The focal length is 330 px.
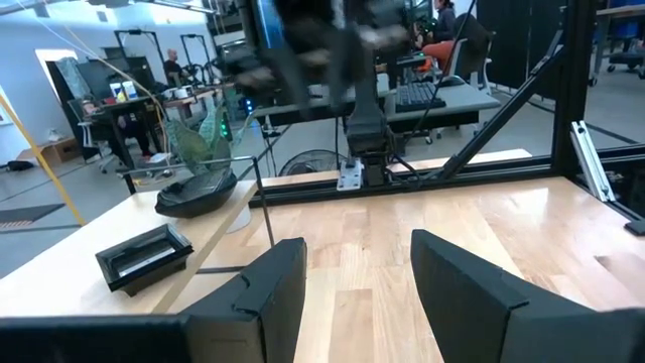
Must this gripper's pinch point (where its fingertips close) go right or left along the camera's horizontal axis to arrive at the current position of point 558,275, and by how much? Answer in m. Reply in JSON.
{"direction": "right", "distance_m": 0.274}

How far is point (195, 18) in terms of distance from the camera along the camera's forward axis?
14.237 feet

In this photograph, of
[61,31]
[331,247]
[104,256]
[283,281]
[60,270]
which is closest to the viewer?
[283,281]

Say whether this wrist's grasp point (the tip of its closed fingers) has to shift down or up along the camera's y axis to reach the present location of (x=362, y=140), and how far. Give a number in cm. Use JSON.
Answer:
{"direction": "up", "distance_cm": 10.5}

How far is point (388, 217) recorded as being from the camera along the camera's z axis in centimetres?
59.0

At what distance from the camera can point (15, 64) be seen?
392.9 centimetres

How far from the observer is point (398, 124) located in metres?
1.011

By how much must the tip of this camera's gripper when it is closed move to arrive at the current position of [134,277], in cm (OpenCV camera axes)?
(-15.6, 5.2, 13.8)

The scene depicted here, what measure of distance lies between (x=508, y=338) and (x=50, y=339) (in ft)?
0.223

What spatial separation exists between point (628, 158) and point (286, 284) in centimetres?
78.1

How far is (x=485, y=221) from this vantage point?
526 mm

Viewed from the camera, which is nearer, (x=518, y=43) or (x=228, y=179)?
(x=228, y=179)

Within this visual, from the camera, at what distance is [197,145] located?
0.557m

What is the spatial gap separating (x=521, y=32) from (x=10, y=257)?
443.9 cm

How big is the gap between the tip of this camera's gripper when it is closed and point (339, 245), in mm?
433

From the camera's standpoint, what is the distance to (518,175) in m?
0.628

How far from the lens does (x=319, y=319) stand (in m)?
0.397

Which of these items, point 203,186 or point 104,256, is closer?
point 104,256

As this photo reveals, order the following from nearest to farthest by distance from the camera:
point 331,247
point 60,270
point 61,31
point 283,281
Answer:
point 283,281, point 60,270, point 331,247, point 61,31

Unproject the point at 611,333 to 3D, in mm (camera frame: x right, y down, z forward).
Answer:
(34, 18, 39)

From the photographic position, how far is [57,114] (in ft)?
13.962

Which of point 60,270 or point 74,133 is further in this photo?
point 74,133

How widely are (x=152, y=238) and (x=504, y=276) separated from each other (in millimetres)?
269

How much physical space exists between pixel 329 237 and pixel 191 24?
15.588 ft

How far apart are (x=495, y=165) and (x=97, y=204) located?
10.666ft

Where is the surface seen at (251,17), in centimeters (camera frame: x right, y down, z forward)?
(-23.1, -52.4, 101.4)

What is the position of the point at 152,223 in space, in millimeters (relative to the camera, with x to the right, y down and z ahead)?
(-199, 44, 373)
